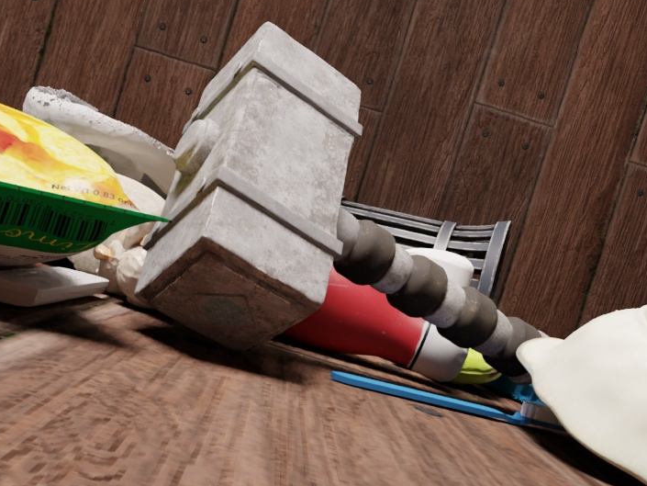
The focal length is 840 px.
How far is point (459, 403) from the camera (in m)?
0.504
